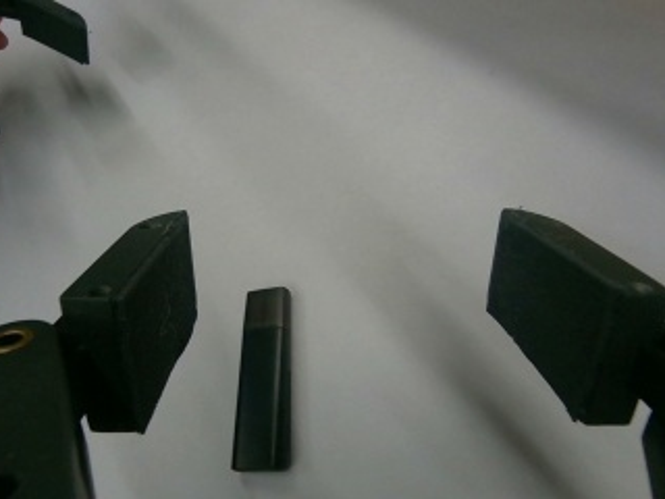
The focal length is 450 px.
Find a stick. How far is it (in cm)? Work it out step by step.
Position in the image: (262, 379)
Opposite edges: (260, 290), (260, 470)
Size in pixels = 470 - 290 = 180 px
True size ≈ 5.9 cm
Depth = focal length × true size / size in pixels = 450 × 5.9 / 180 = 14.8 cm
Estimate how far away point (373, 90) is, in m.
0.199
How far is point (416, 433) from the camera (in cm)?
13.0
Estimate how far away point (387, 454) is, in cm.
13.0
